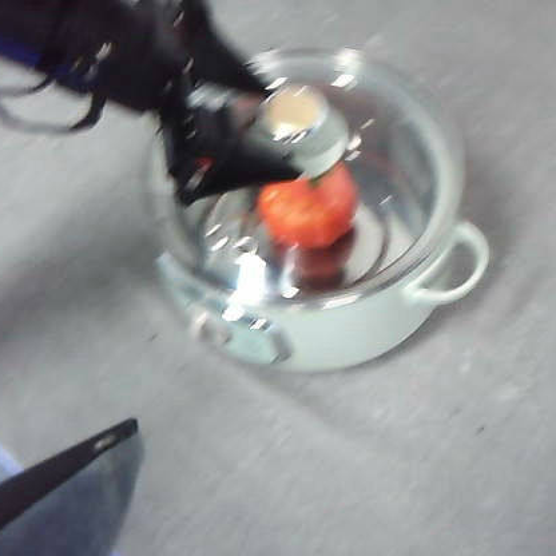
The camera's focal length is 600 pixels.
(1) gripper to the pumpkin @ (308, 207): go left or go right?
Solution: left
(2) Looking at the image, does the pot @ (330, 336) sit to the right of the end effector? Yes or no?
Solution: no
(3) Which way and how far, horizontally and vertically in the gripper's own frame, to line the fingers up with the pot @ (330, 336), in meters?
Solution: left 0.017 m, then down 0.101 m
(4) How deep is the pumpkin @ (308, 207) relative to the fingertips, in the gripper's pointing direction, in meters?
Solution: 0.365 m
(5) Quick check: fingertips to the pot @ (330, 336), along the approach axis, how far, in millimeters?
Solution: 295 mm
